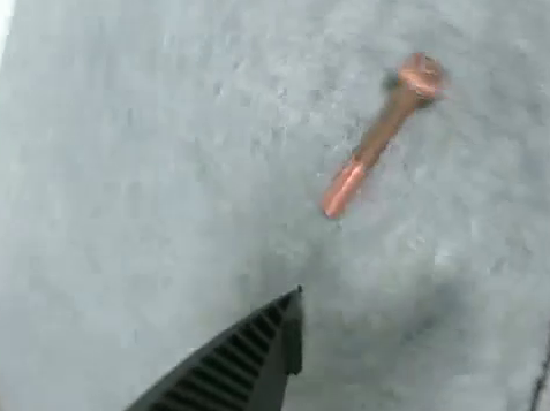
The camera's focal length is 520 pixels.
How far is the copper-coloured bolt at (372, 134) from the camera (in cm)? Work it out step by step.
Physical size ≈ 7.0 cm
Opposite edges: (325, 191), (435, 60)
Size in pixels = √((435 - 325)² + (191 - 60)²) = 171 px
Distance from the camera = focal length × physical size / size in pixels = 520 × 7.0 / 171 = 21.3 cm
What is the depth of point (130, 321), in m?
0.327
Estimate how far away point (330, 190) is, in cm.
22.2
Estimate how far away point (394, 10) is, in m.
0.199
